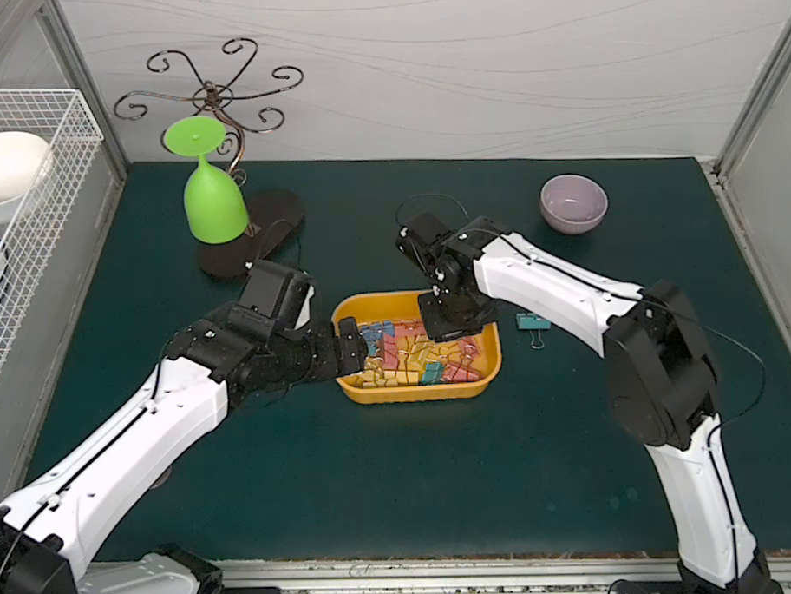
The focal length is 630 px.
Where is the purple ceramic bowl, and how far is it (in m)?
(572, 203), 1.147 m
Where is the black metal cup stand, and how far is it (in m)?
(273, 216), 1.139 m
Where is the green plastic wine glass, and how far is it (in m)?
(217, 211), 0.870 m
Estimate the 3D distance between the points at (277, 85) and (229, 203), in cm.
17.8
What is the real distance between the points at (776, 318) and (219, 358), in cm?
92.6
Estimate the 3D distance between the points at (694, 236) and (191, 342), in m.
0.923
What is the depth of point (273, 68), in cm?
90.2
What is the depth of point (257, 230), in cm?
111.6
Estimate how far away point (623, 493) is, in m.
0.850
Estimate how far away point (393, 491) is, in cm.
85.6
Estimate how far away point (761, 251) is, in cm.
117.0
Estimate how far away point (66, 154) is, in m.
0.737
